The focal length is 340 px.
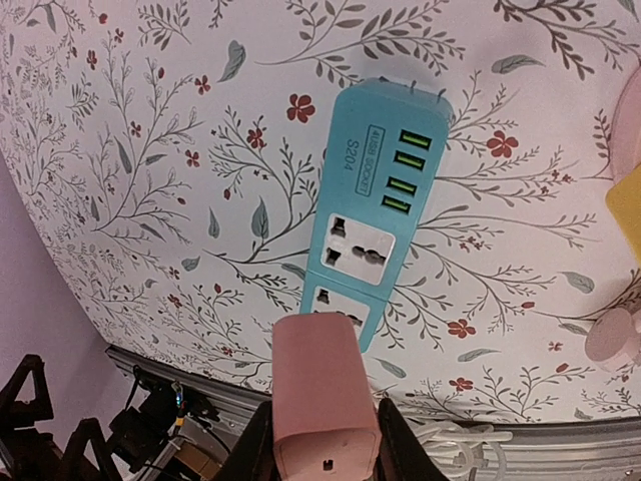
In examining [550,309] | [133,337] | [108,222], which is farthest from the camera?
[133,337]

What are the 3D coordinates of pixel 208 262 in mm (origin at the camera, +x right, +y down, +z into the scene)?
(-94, 19, 274)

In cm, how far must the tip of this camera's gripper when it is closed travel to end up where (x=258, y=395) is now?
32.7

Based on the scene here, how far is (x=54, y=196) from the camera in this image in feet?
1.16

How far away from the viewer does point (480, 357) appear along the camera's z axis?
0.703ft

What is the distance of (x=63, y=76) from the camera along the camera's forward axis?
0.23 meters

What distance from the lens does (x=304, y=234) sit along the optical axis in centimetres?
21.8

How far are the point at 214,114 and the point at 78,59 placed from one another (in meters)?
0.17

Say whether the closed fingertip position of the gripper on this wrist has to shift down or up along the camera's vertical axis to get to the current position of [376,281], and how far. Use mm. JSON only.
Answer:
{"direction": "up", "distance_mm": 31}

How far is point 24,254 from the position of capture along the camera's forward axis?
1.517ft

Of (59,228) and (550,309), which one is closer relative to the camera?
(550,309)

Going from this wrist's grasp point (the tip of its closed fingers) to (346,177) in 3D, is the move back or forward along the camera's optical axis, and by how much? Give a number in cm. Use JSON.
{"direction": "forward", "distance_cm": 5.8}

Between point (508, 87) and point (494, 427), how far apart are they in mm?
278

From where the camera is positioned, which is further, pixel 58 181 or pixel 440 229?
pixel 58 181

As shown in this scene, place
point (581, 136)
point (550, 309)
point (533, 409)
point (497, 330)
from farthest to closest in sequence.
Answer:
point (533, 409) → point (497, 330) → point (550, 309) → point (581, 136)

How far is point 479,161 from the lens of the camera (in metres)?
0.15

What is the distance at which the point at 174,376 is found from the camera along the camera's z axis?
18.18 inches

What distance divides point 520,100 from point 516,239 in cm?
7.3

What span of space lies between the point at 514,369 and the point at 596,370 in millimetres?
66

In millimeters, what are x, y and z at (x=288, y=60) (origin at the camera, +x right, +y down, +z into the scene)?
(-17, -93, 162)

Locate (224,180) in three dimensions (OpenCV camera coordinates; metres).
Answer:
(-0.065, -0.039, 0.221)

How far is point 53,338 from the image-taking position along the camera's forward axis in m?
0.50

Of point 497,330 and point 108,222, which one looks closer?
point 497,330

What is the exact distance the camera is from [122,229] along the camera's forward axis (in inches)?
12.23

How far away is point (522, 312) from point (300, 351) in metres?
0.16

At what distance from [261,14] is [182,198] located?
0.493ft

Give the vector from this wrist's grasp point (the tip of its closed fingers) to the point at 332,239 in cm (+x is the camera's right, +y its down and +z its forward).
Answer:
(0.4, -5.2, 8.0)
